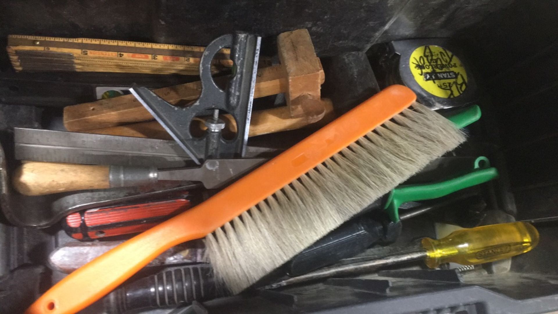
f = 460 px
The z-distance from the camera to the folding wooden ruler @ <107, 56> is 36.8 cm.
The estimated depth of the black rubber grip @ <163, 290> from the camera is 37.5 cm.
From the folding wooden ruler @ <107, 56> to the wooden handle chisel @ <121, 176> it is 9.9 cm.
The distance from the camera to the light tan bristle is 37.1 cm.
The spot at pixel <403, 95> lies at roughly 39.2 cm from the camera.
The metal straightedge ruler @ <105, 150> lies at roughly 35.9 cm from the camera.
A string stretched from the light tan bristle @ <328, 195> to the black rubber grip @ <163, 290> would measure 15.6 cm.
